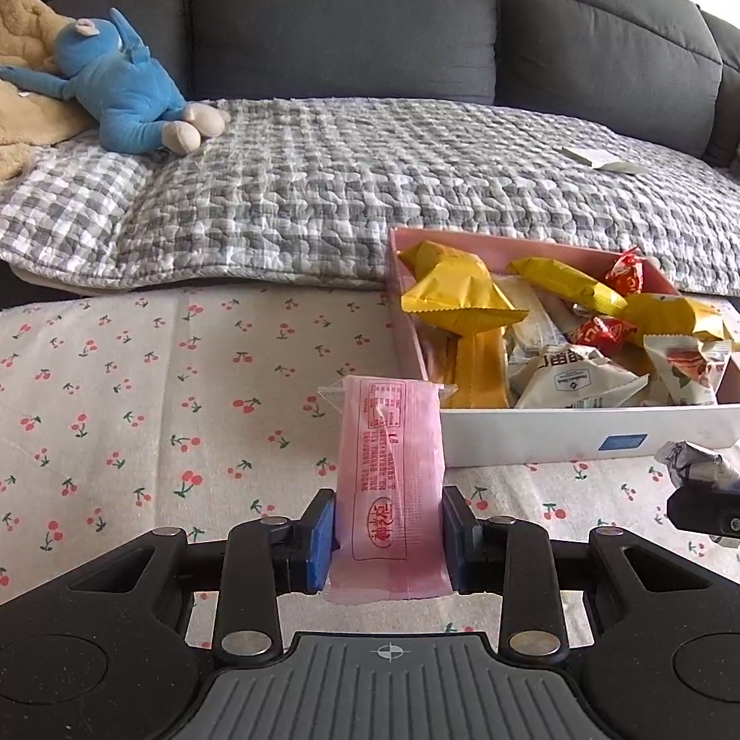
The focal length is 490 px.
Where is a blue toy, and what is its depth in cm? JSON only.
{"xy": [128, 90], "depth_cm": 50.0}
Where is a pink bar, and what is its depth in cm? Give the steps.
Position in the image: (390, 486)
Edges: (336, 490), (442, 485)
Apparent size = sqrt((442 - 336)^2 + (490 - 485)^2) = 106 px
Actual size ≈ 2.9 cm
Distance from the camera = focal length * actual size / apparent size = 490 * 2.9 / 106 = 13.4 cm
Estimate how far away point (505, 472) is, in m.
0.272
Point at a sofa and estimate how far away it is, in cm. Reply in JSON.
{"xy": [339, 4], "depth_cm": 65.9}
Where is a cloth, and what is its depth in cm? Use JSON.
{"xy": [95, 400], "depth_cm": 28.1}
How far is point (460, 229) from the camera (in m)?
0.420
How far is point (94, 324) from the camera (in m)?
0.337
